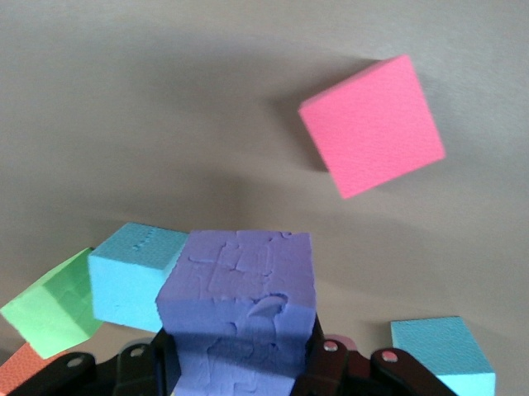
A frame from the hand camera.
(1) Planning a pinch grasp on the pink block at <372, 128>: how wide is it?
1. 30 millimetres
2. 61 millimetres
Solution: 2
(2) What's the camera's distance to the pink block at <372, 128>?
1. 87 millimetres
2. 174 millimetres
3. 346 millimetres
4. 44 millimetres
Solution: 2
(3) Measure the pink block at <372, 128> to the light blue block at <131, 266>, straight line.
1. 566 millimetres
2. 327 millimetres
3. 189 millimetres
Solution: 3
